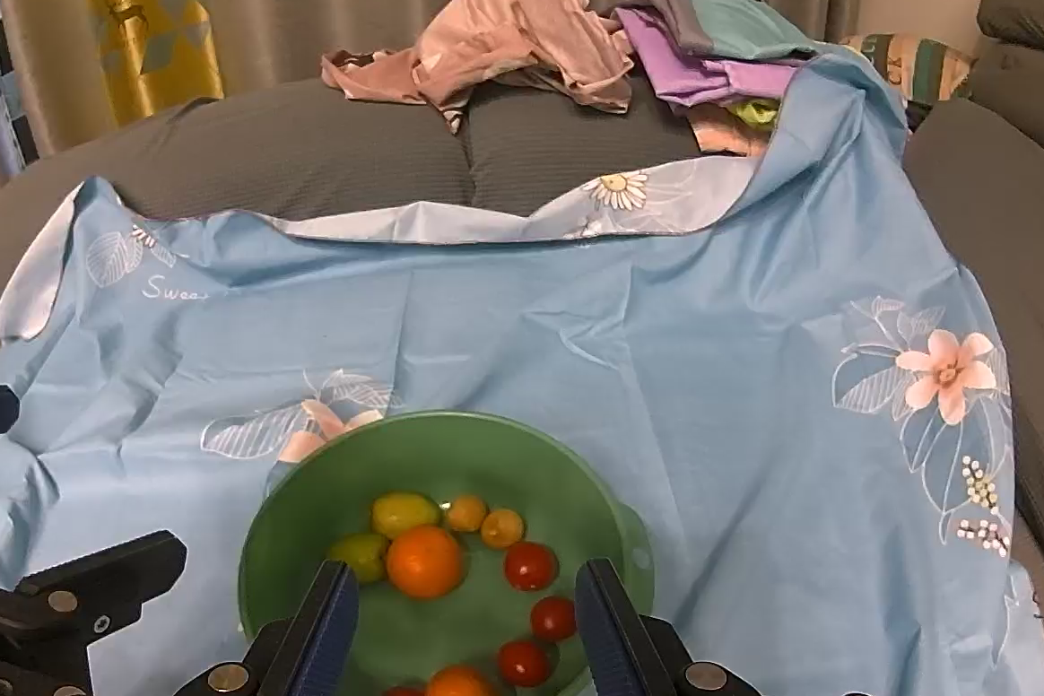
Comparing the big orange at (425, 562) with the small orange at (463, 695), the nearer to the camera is the small orange.
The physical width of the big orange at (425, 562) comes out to 48 mm.
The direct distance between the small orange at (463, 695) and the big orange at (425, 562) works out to 83 mm.
